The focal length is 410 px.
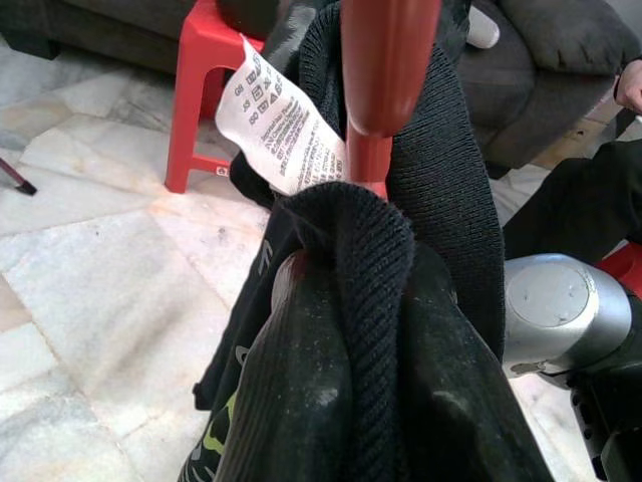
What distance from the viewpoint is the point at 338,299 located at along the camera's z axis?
6.4cm

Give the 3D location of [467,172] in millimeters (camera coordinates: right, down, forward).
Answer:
(36, -17, 102)

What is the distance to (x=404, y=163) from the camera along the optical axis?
0.101 meters

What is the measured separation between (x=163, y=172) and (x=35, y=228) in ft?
1.023

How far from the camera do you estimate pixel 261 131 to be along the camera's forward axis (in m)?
0.097

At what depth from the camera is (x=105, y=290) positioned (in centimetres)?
83.8

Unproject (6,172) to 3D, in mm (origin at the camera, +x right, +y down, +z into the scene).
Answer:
(-667, -142, 848)

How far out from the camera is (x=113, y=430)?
70.4cm

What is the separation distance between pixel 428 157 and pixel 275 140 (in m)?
0.038

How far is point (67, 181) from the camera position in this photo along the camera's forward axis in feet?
3.159

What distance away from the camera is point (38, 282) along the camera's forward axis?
31.94 inches

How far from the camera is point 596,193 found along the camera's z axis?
89.1cm

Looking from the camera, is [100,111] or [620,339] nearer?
[620,339]

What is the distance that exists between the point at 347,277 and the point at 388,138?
0.086ft

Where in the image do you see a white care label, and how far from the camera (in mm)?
(286, 125), 96 mm

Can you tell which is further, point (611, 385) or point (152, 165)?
point (152, 165)
